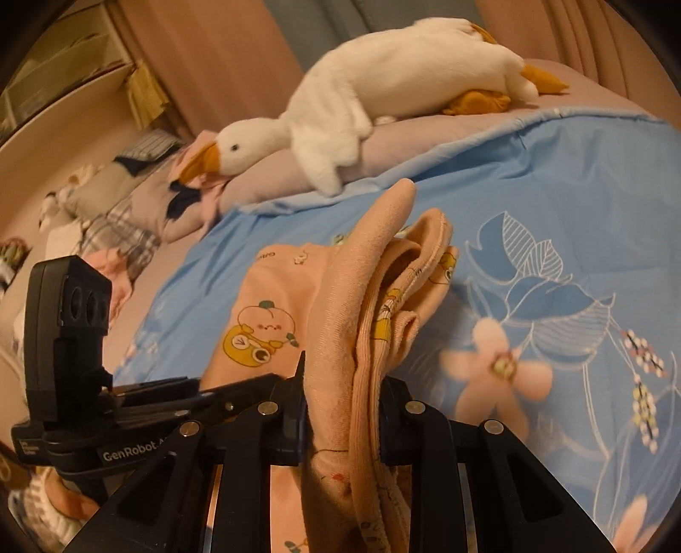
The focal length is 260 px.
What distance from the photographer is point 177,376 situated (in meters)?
0.284

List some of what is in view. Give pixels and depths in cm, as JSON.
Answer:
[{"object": "garment", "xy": [366, 298], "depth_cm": 9.1}, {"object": "pink pillow", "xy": [273, 179], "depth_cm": 46.7}, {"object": "white plush goose", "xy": [383, 85], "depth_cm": 33.5}]

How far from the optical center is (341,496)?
7.0cm

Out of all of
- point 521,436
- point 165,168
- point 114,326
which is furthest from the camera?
point 165,168

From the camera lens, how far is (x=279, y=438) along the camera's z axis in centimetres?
6.9

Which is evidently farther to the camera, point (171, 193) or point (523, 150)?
point (171, 193)

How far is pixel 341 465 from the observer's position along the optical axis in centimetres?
7.3

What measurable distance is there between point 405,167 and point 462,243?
152 millimetres

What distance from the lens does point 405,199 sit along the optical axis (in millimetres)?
103

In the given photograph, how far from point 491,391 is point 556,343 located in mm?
63

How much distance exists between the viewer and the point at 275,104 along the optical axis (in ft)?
3.306

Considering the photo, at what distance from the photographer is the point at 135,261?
2.270 feet

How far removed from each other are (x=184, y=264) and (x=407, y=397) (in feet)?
1.749

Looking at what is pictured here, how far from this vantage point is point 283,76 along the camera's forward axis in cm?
88.7

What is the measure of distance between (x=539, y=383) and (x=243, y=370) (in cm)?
19.1

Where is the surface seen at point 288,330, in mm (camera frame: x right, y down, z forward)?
(-33, 24, 165)

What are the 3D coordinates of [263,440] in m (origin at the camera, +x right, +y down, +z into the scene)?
(-0.022, 0.042, 0.065)

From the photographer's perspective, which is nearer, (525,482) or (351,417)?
(525,482)
